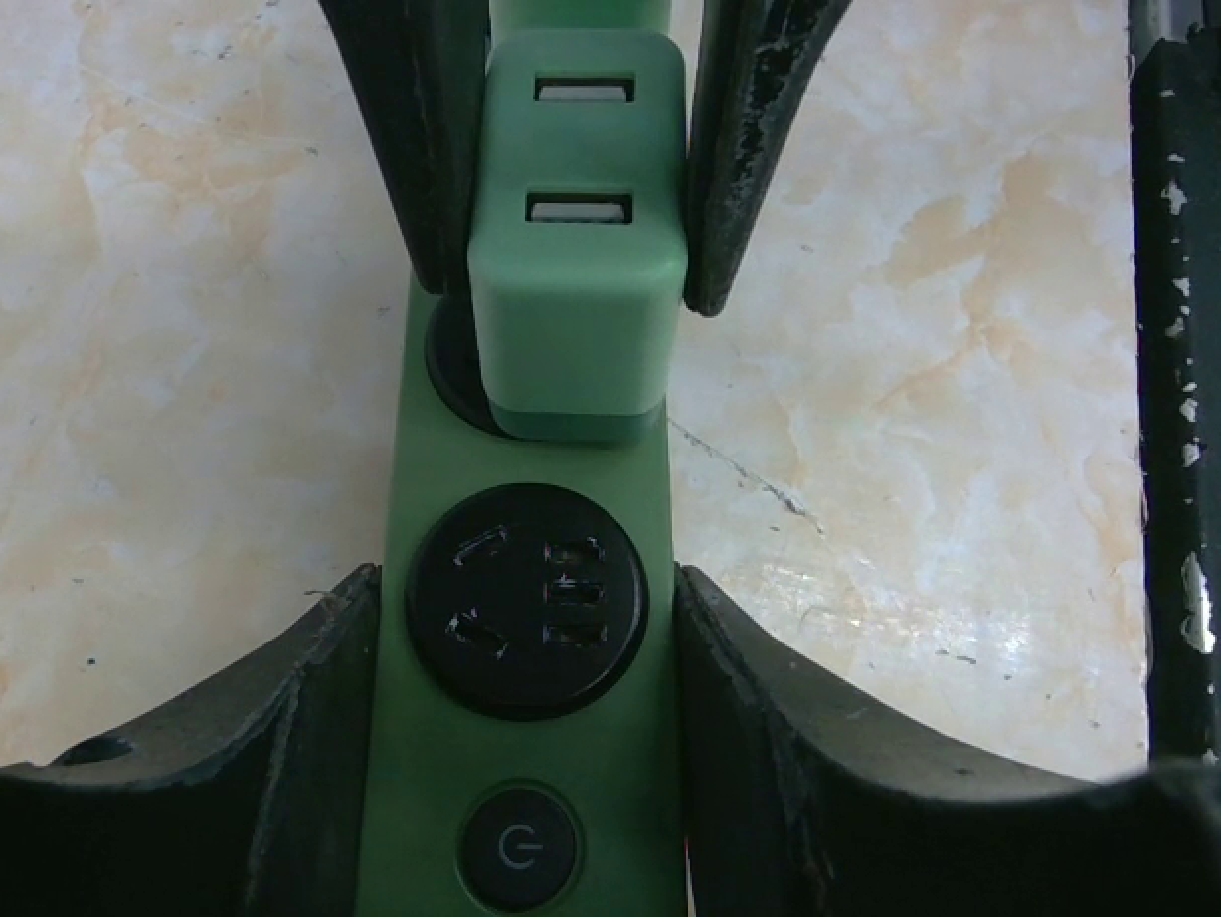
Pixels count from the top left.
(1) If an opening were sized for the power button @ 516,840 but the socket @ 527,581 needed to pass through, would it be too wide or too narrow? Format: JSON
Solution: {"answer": "too narrow"}
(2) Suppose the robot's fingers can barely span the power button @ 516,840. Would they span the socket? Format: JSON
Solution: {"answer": "no"}
